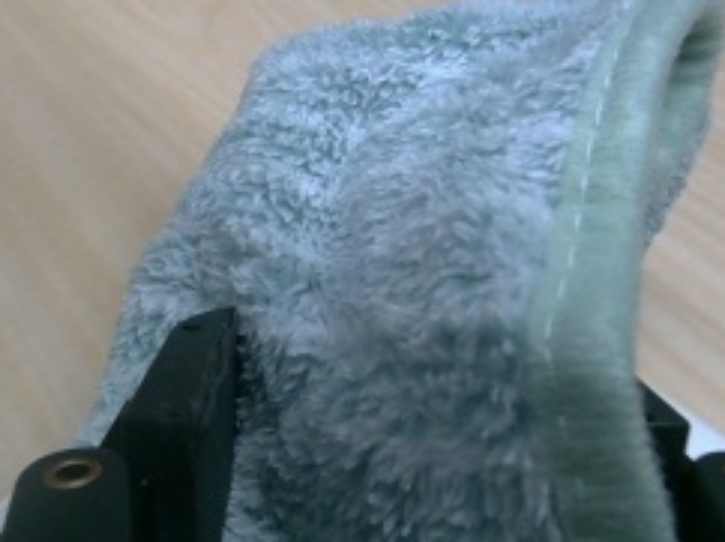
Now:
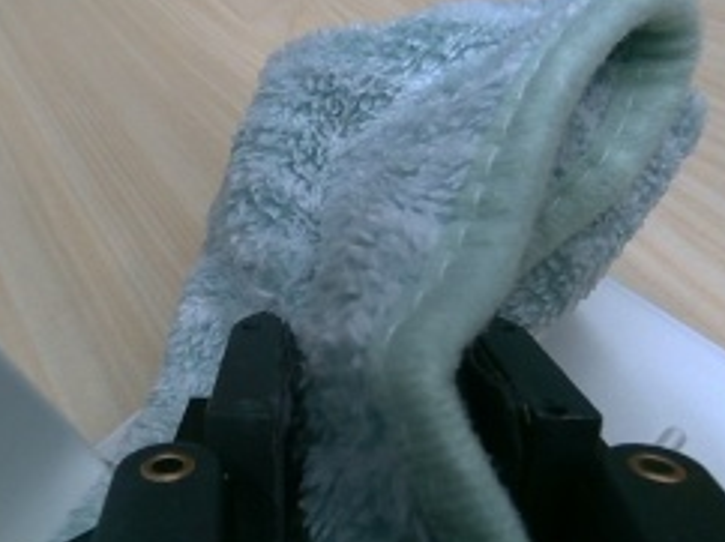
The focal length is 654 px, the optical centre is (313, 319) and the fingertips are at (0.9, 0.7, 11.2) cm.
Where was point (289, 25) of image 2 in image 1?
[206, 20]
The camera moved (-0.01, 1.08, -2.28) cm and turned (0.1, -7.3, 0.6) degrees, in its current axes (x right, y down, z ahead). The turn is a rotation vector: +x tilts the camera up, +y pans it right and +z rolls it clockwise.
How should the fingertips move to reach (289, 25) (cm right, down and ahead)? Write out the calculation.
In image 1: (206, 20)
Lens distortion: small
Corrected for the turn = (206, 20) rotated by (-0.1, 7.3, -0.6) degrees = (287, 26)
Parallax in x = 287 - 289 = -2 px, too small to triangulate
Depth ~ 24.9 cm
Right of the camera = (x - centre x) * depth / focal length = (289 - 313) * 24.9 / 654 = -0.9 cm
Down from the camera = (y - centre y) * depth / focal length = (25 - 319) * 24.9 / 654 = -11.2 cm
Offset = (right, down, depth) - fingertips = (-0.9, -11.2, 24.9) - (0.9, 0.7, 11.2) = (-1.8, -11.9, 13.7) cm
Between the fingers? no
